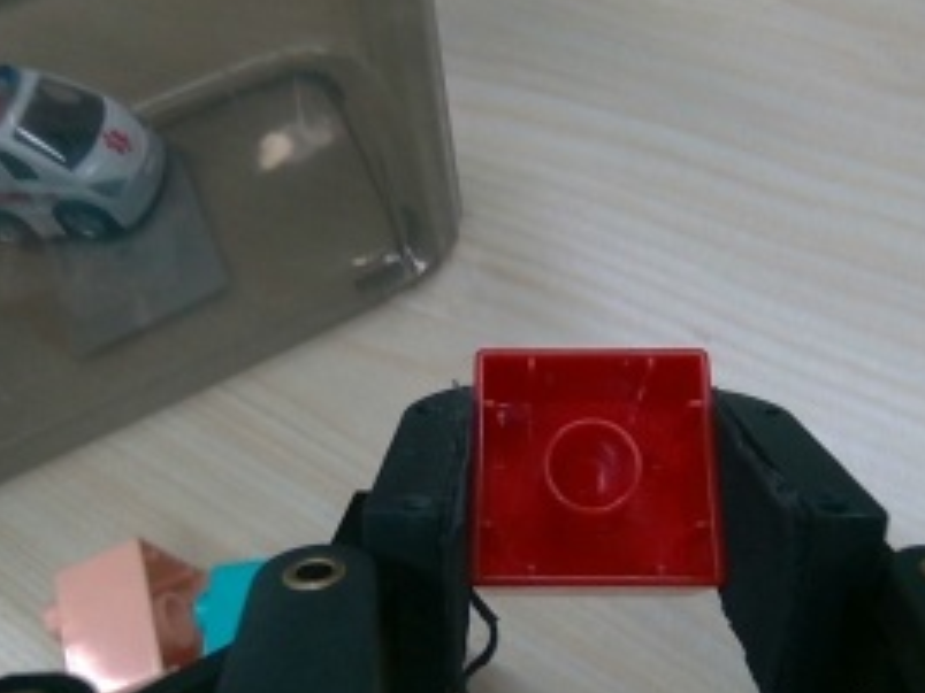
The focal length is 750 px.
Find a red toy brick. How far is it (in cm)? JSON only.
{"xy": [591, 463], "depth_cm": 9.7}
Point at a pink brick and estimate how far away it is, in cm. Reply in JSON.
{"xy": [122, 611], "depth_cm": 15.5}
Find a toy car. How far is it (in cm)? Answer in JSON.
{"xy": [36, 146], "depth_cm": 21.5}
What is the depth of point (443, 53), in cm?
27.0
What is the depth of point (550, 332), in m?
0.211
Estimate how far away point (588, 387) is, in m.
0.102
